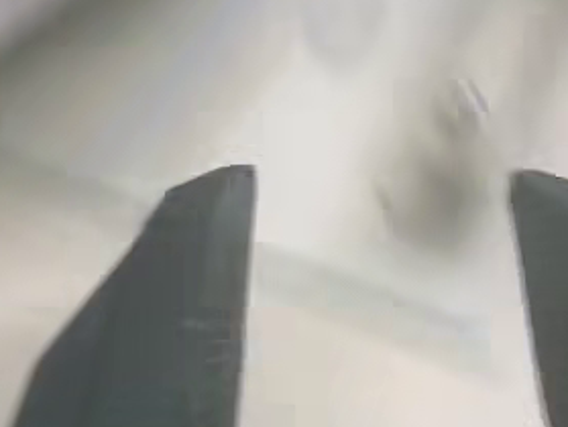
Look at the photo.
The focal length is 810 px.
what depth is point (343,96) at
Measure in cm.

Close to 24 cm.

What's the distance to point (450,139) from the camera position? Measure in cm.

Estimated at 23 cm.

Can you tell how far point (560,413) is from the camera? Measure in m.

It's 0.08 m away.

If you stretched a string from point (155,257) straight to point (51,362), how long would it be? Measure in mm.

Straight line: 13 mm.

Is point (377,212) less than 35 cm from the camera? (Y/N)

Y

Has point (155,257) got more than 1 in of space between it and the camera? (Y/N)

Y

